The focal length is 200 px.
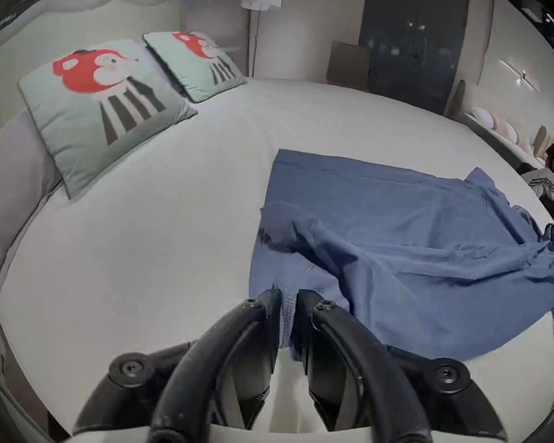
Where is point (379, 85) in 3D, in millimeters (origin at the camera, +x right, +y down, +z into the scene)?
(1313, -1771, 1994)

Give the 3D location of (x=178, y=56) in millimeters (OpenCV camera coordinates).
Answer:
(-392, -612, 534)

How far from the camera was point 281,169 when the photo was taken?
0.316 m

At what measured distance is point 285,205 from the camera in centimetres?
25.2

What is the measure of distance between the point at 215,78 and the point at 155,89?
381 millimetres

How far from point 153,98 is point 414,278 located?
23.70 inches

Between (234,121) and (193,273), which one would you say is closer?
(193,273)

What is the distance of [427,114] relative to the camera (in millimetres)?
803

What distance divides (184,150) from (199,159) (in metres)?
0.061

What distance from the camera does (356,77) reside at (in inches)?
56.14

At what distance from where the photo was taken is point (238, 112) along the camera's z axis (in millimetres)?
522

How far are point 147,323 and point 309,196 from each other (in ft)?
0.806

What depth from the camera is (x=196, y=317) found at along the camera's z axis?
0.166 m

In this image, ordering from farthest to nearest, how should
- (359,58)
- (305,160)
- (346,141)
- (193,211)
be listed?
(359,58)
(346,141)
(305,160)
(193,211)

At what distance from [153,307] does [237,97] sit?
0.726 m

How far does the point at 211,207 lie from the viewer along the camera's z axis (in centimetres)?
26.0

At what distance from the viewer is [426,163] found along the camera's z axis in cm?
37.2

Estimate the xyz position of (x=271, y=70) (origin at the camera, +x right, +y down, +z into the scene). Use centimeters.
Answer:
(-11.0, -191.3, 209.5)

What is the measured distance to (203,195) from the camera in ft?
0.900

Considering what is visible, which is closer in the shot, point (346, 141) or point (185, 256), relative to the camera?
point (185, 256)

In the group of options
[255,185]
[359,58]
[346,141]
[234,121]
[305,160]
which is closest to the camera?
[255,185]

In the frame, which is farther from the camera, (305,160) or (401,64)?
(401,64)

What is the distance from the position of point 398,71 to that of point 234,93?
97.02 inches
